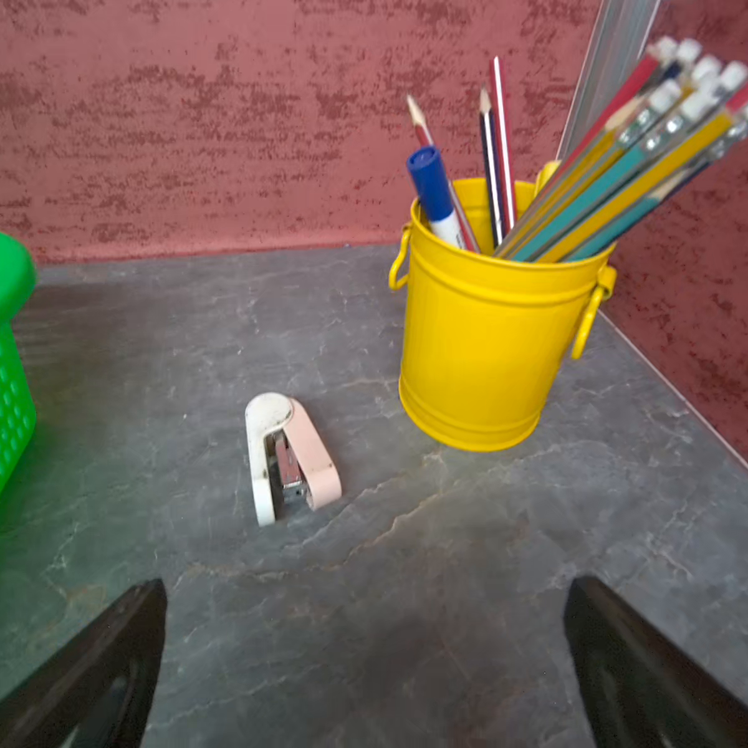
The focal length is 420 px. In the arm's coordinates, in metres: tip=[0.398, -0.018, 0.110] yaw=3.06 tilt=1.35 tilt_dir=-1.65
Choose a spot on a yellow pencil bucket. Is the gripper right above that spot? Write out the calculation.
Yellow pencil bucket: at (487, 337)
Spot straight below the gripper: (363, 730)
Gap right in the picture ≈ 0.058 m
Gap up in the picture ≈ 0.117 m
Picture right, in the arm's axes = (cos(yaw), sin(yaw)) = (cos(3.06), sin(3.06)) = (-0.997, 0.082)
Picture up, in the arm's axes = (-sin(yaw), cos(yaw)) = (-0.082, -0.997)
Move = gap right × picture right + gap up × picture up = 0.058 × (-0.997, 0.082) + 0.117 × (-0.082, -0.997) = (-0.067, -0.112) m
Goal = tip + move = (0.398, -0.018) + (-0.067, -0.112) = (0.331, -0.130) m
Length of the move = √((-0.067)² + (-0.112)²) = 0.131 m
Lined up (within 0.02 m)? 0.131 ≥ 0.02, so no
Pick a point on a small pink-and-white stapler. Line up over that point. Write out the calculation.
Small pink-and-white stapler: at (289, 457)
Spot straight below the gripper: (363, 730)
Gap right in the picture ≈ -0.038 m
Gap up in the picture ≈ 0.099 m
Picture right, in the arm's axes = (cos(yaw), sin(yaw)) = (cos(3.06), sin(3.06)) = (-0.997, 0.082)
Picture up, in the arm's axes = (-sin(yaw), cos(yaw)) = (-0.082, -0.997)
Move = gap right × picture right + gap up × picture up = -0.038 × (-0.997, 0.082) + 0.099 × (-0.082, -0.997) = (0.030, -0.102) m
Goal = tip + move = (0.398, -0.018) + (0.030, -0.102) = (0.428, -0.120) m
Length of the move = √(0.030² + (-0.102)²) = 0.106 m
Lined up before the move (within 0.02 m)? 0.106 ≥ 0.02, so no
